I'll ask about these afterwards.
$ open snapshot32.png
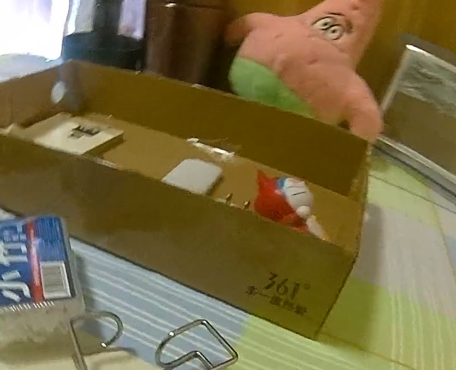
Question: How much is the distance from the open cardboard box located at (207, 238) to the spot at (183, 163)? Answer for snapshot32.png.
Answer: Approx. 17 cm

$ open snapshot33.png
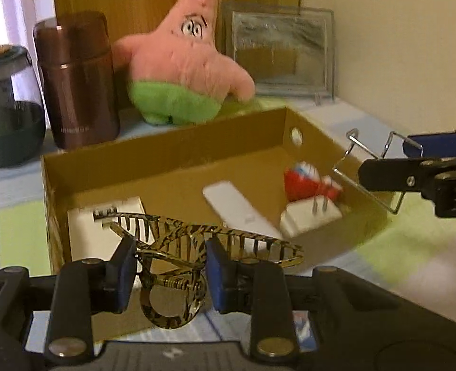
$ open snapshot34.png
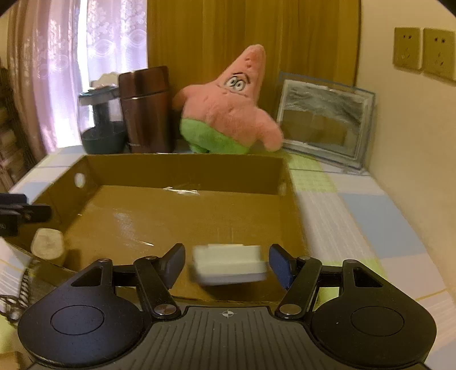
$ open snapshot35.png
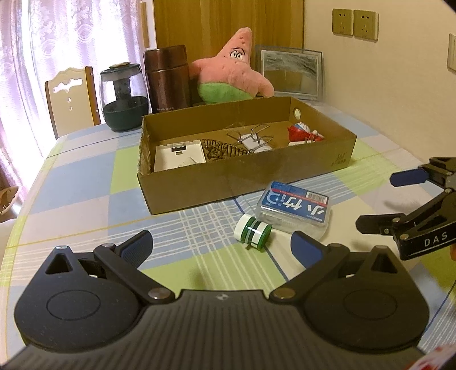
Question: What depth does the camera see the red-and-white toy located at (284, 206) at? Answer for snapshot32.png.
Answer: Approx. 30 cm

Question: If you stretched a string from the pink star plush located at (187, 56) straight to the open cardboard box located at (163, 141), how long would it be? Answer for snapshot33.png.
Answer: Approx. 15 cm

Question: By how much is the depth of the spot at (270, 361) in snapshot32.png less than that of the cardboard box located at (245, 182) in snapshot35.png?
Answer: 6 cm

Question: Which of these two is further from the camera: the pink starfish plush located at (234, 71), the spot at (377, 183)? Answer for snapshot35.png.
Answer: The pink starfish plush located at (234, 71)

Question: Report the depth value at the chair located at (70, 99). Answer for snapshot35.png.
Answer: Approx. 89 cm

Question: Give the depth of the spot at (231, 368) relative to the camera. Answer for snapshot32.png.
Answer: Approx. 21 cm

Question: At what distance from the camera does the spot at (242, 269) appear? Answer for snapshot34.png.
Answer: Approx. 13 cm

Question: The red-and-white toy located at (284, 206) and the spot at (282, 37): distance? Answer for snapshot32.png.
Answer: Approx. 27 cm

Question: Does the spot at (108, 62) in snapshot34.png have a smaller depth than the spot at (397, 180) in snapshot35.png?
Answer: No

